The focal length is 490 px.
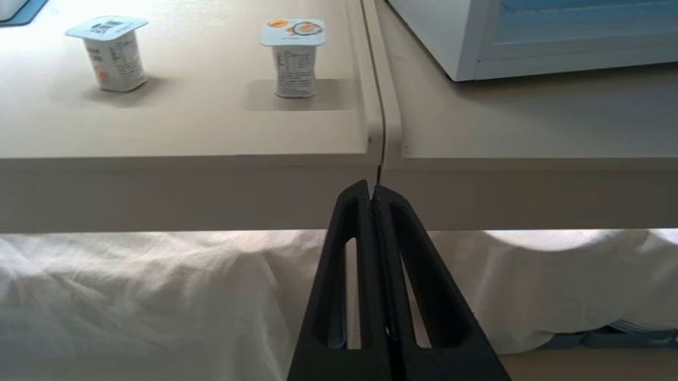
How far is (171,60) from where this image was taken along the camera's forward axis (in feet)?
1.902

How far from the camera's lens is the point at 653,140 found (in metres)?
0.476

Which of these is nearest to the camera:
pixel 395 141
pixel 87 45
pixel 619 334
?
pixel 395 141

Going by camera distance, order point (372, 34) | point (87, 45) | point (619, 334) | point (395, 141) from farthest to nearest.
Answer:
1. point (619, 334)
2. point (372, 34)
3. point (87, 45)
4. point (395, 141)

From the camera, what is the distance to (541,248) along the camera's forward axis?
71.3 cm

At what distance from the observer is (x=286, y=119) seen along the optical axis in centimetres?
48.5

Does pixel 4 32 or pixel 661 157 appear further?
pixel 4 32

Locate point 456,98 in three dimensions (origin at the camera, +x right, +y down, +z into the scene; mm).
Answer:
(121, -94, 524)

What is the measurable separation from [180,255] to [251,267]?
0.386 ft

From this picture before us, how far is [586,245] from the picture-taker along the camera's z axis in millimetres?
721

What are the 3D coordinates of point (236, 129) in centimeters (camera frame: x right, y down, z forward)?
(-9.7, -5.7, 47.0)

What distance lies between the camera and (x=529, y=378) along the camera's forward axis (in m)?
0.817

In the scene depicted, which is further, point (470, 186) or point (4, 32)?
point (4, 32)

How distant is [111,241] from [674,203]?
2.455 ft

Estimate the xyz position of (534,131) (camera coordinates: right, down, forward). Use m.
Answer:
(0.186, -0.056, 0.483)

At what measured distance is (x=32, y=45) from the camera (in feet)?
1.995

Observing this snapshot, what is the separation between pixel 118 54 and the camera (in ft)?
1.621

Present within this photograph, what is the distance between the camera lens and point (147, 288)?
2.403 ft

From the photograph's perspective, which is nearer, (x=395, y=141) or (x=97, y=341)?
(x=395, y=141)

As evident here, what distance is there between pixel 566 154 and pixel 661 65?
0.806 feet

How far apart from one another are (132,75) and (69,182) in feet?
0.441

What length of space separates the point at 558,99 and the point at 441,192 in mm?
170

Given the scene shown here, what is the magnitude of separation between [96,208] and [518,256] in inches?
21.95
